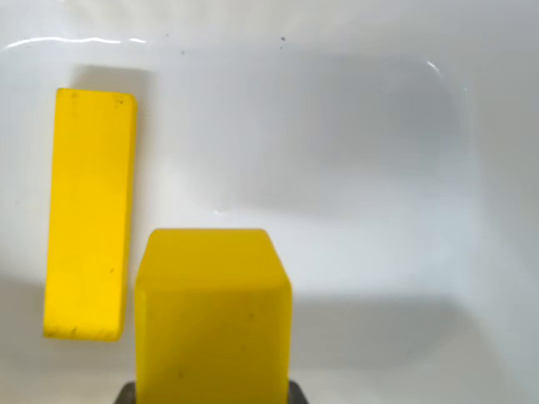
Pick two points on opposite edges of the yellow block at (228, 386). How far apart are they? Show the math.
Physical span: about 2.8 cm
Edges: (136, 386), (287, 386)
Span in pixels = 287 - 136 = 151 px
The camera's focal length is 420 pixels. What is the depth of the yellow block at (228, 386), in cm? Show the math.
Distance from the camera = focal length * physical span / span in pixels = 420 * 2.8 / 151 = 7.8 cm
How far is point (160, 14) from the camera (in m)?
0.156
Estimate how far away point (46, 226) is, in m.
0.172
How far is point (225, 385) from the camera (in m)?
0.078
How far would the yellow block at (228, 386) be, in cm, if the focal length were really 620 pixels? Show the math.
Distance from the camera = focal length * physical span / span in pixels = 620 * 2.8 / 151 = 11.5 cm
